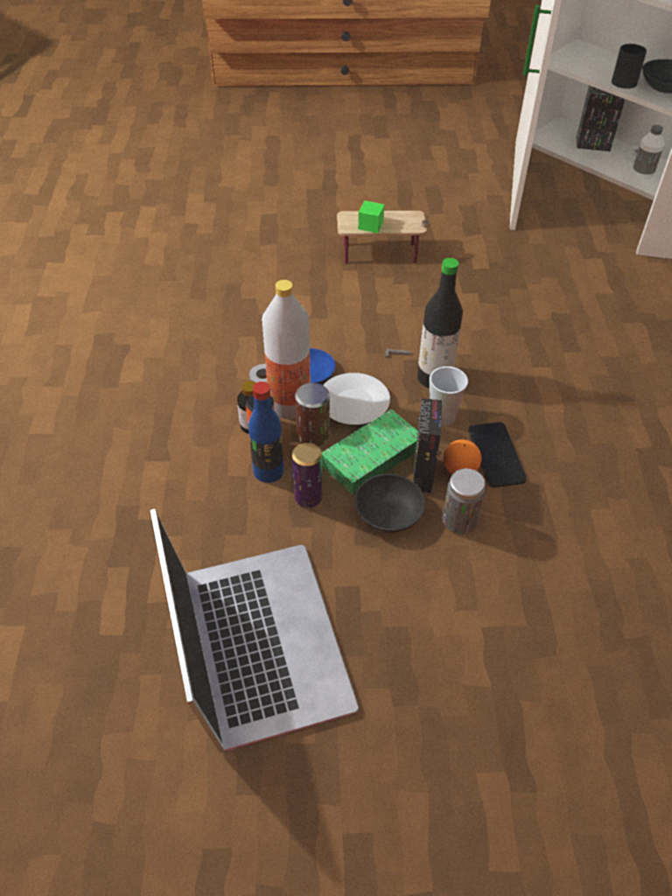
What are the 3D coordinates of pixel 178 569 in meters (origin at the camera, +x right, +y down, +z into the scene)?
(-0.258, 0.199, 1.348)

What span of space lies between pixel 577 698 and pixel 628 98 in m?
1.572

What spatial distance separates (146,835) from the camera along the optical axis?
117.1cm

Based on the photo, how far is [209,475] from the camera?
1.597 metres

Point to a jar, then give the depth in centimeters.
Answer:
(464, 500), 143.4 centimeters

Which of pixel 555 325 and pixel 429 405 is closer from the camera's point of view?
pixel 429 405

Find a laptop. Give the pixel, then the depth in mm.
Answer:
[255, 646], 1349 mm

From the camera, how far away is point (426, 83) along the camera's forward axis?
2.628 meters

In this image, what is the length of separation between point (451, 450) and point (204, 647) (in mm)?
585

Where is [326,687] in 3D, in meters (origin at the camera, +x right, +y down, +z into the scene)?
(-0.015, 0.380, 1.305)

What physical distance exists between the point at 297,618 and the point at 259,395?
0.386m

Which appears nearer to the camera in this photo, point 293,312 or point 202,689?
point 202,689

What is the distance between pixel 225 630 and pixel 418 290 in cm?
98.7

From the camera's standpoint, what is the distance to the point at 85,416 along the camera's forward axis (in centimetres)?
169.7

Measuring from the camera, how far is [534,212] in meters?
2.185

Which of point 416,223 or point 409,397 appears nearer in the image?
point 409,397

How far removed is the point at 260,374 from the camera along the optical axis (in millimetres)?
1774

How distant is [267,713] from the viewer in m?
1.275

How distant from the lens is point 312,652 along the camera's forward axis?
134.4 centimetres
